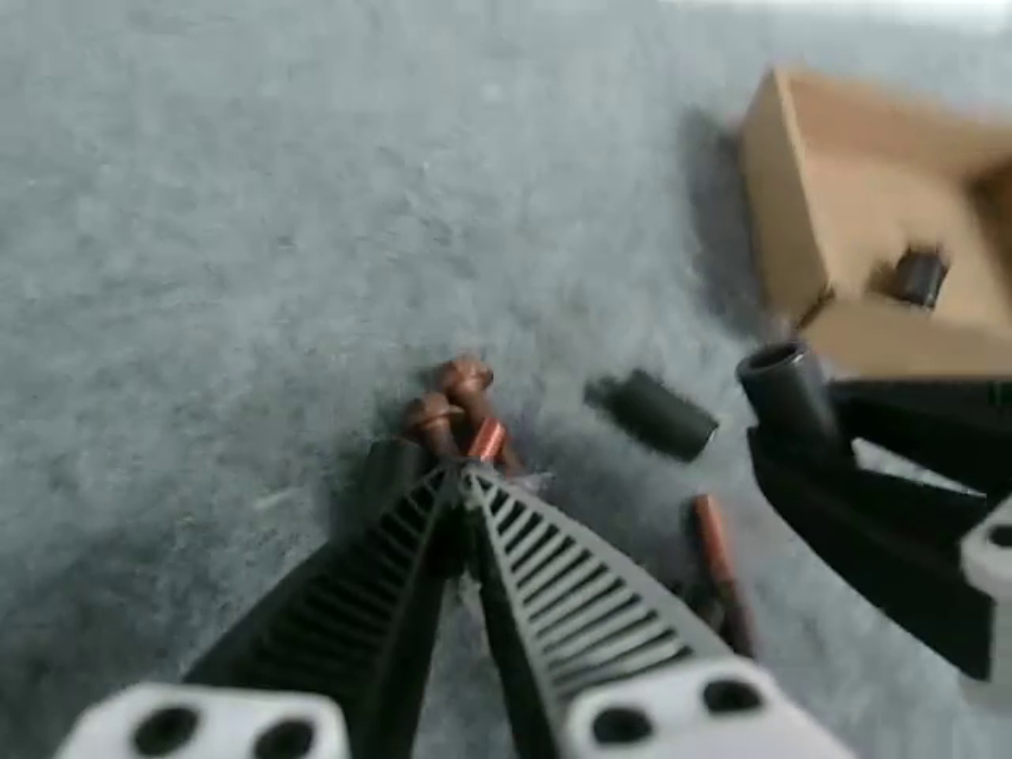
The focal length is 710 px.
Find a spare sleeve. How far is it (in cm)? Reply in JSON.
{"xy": [663, 415], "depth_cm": 22.9}
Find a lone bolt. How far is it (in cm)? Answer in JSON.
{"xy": [715, 551], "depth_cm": 21.3}
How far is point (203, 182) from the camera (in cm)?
26.0
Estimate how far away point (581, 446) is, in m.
0.229
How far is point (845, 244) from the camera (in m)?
0.322
